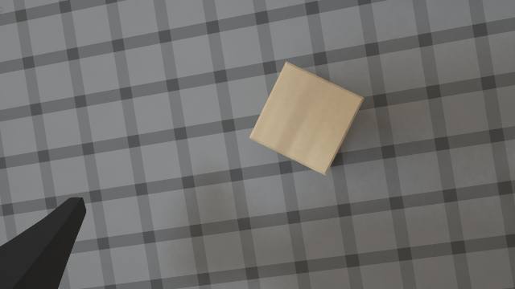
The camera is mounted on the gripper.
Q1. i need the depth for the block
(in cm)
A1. Its depth is about 13.5 cm.

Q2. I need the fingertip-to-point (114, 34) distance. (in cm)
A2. 11.0 cm away.

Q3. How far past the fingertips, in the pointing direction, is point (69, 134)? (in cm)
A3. Roughly 6.7 cm.

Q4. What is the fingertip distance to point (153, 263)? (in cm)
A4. About 9.1 cm.

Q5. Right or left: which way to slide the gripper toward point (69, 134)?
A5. I'm going with left.

